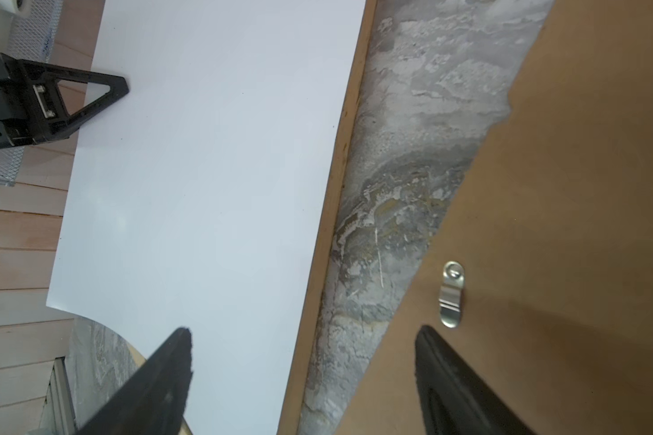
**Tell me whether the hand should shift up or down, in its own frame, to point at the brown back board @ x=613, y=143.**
Move up.

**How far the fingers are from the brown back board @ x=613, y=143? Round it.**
Something like 0.12 m.

